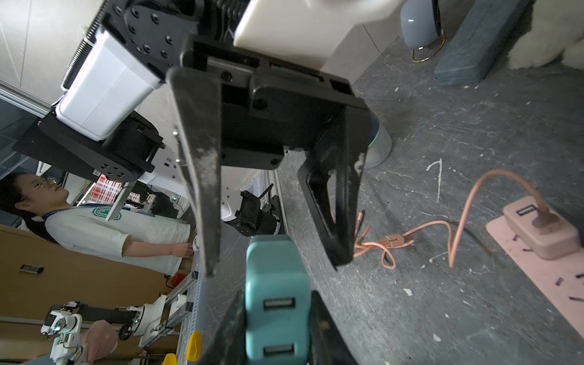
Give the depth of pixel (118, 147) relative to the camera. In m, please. Seen from the camera, pixel (118, 147) lies at a depth of 0.311m.
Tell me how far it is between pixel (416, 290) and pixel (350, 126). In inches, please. distance from pixel (416, 290) to pixel (350, 126) is roughly 10.8in
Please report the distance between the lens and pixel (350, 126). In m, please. From where the picture was taken, pixel (350, 126) is about 0.118m away.
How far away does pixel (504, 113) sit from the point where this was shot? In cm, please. Seen from the camera, pixel (504, 113) lies at a depth of 28.6cm.
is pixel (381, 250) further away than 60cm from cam no
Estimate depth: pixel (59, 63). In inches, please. In this image, the depth of pixel (59, 63) is roughly 21.2in.
